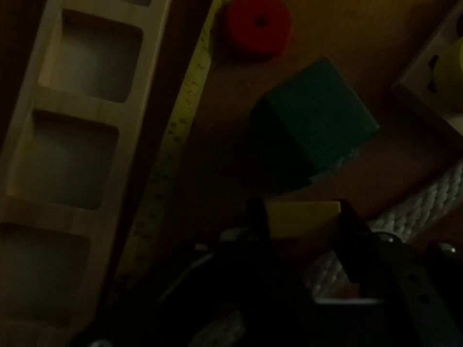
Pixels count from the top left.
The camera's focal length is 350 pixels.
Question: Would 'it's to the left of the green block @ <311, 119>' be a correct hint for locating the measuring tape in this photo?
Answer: Yes.

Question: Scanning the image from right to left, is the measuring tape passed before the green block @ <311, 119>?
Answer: No.

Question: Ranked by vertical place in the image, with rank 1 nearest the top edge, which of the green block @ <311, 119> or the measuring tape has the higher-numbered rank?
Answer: The measuring tape.

